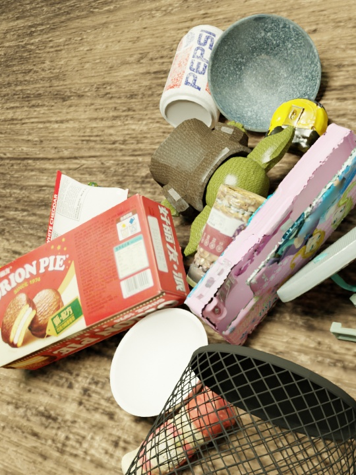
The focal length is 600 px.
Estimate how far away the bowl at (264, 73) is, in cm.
74.8
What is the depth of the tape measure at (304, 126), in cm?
69.7
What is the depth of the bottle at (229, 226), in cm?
61.2
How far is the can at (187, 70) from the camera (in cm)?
80.8
